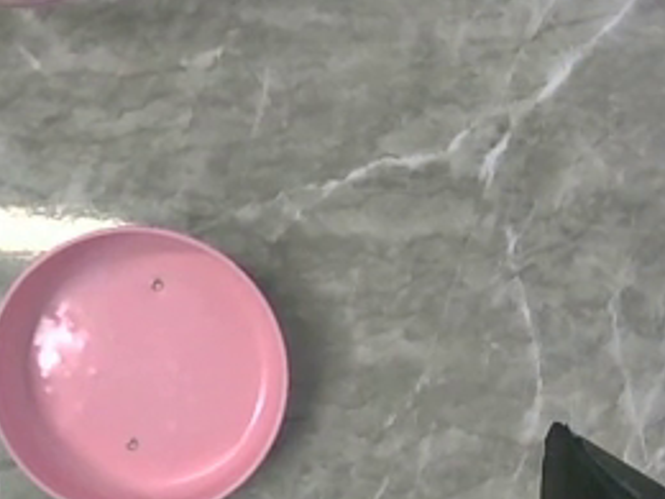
Say the depth of the spot at (185, 497).
Approximately 38.2 centimeters
For this image, determine the depth of the spot at (134, 372).
Approximately 38.8 centimeters
The spot at (553, 195) — depth?
Approximately 40.5 centimeters
Give an estimate of the distance between the spot at (553, 195) and the spot at (364, 159).
Approximately 7.6 centimeters
depth of the spot at (364, 159)
Approximately 40.8 centimeters
please estimate depth for the spot at (459, 93)
Approximately 41.1 centimeters
